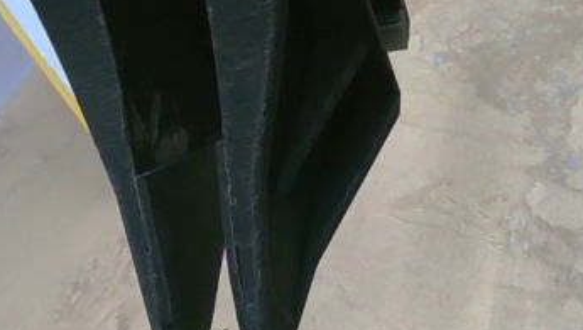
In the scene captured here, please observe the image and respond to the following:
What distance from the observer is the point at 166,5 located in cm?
15.4

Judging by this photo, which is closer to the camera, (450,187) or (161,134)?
(161,134)

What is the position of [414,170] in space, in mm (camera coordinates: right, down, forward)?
(68, 3, 409)

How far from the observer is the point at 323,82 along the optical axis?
16.2cm

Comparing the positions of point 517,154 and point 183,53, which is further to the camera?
point 517,154

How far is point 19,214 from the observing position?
1.863ft

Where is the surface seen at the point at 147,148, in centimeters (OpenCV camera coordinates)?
(-3.0, -0.3, 15.1)

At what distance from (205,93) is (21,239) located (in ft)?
1.377

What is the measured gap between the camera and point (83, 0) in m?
0.137

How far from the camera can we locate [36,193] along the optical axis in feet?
1.909

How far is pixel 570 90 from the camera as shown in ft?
1.336

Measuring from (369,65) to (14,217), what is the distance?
46.4 cm

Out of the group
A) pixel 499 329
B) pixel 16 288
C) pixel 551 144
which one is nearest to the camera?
pixel 499 329

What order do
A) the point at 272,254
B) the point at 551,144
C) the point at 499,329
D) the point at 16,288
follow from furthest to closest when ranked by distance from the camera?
the point at 16,288 → the point at 551,144 → the point at 499,329 → the point at 272,254

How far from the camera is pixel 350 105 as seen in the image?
0.180 m

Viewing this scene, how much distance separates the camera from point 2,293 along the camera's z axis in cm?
48.9

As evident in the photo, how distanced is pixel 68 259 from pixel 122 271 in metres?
0.060

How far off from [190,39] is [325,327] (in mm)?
215

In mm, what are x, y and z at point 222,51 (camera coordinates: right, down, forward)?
(-13, -20, 133)

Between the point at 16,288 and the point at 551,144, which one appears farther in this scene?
the point at 16,288

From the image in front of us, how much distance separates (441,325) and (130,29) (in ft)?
0.728

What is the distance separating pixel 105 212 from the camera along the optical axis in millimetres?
515

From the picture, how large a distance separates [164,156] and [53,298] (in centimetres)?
34.1
